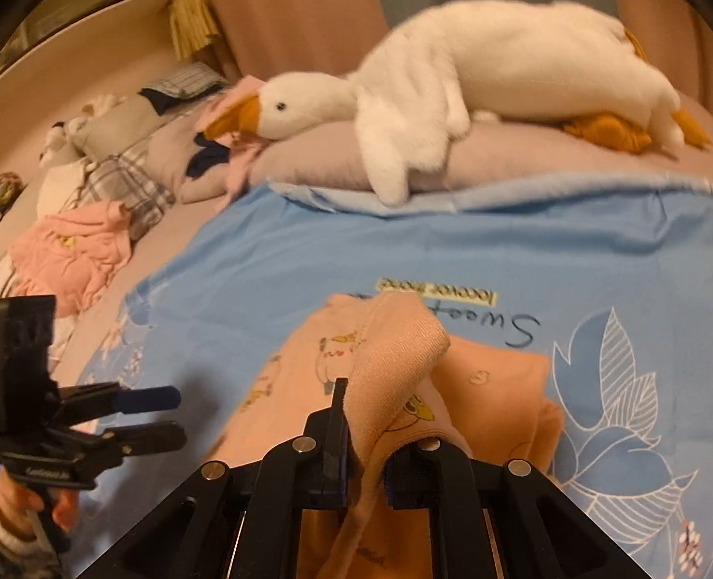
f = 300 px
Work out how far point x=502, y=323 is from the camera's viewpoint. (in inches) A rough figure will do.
8 in

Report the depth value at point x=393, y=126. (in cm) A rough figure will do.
32 cm

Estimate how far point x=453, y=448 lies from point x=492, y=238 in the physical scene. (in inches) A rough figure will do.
9 in

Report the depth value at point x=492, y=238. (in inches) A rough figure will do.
10 in

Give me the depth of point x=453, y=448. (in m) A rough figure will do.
0.07 m

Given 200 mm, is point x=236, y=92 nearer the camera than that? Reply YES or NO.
NO

